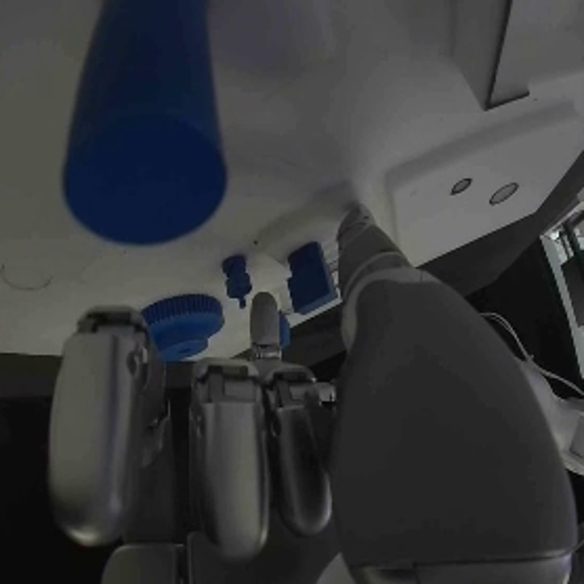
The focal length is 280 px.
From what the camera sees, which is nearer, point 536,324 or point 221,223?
point 221,223

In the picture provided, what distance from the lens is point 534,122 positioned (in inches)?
3.91

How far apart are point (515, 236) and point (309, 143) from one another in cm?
34.0

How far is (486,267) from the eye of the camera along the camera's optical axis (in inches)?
15.54

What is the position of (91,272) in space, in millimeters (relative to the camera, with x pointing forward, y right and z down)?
(114, -93, -10)

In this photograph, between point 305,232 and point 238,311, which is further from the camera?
point 238,311

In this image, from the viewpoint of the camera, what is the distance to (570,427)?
311 millimetres

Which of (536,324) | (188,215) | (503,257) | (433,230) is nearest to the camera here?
(188,215)

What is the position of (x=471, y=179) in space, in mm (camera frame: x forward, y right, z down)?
(131, 96, -53)

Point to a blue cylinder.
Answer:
(143, 93)

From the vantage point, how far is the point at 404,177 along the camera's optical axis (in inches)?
4.89

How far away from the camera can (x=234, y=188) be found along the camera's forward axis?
108 millimetres

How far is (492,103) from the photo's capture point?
0.067 m

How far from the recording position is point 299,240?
5.63 inches

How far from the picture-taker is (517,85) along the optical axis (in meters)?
0.061

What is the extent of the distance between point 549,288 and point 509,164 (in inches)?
58.89

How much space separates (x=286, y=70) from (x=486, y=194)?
0.484 feet

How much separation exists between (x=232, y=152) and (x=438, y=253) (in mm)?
216
